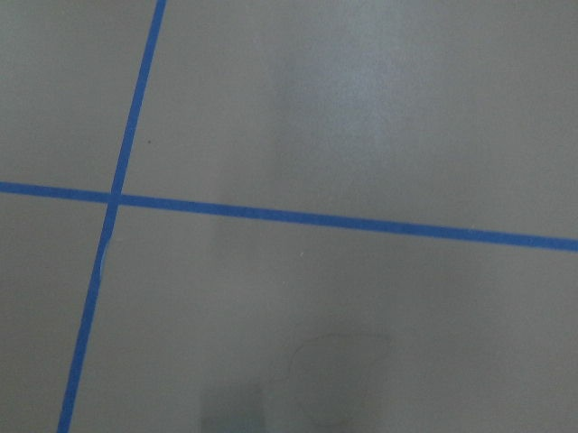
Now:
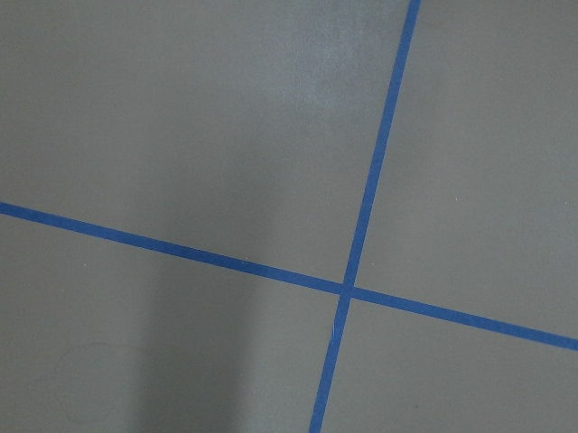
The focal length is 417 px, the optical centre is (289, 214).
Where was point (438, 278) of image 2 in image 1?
out of view
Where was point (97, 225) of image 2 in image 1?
[308, 212]
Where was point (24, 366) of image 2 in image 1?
[253, 371]
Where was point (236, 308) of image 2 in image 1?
[472, 281]
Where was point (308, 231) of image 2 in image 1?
[532, 190]
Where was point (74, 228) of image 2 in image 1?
[285, 219]
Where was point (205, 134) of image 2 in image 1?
[402, 109]
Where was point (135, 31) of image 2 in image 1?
[314, 25]
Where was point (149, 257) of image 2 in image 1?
[367, 239]
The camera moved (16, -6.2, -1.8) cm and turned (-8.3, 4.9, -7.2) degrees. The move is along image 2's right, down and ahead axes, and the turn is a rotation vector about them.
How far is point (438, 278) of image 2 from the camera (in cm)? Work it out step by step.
In image 1: out of view, so can't triangulate
Depth ~ 37.7 cm
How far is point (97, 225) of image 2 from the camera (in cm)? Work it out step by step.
In image 1: (308, 212)
Lens distortion: small
Without the rotation = (308, 212) rotated by (8.3, -4.9, 7.2) degrees = (276, 151)
Disparity in x = 276 - 97 = 179 px
Pixels from centre = 276 - 289 = -13 px
Depth = (focal length * move right - pixels from centre * move ahead) / disparity = (417 * 16 - (-13) * (-1.8)) / 179 = (6672 - 23.4) / 179 = 6648.6 / 179 = 37.1 cm
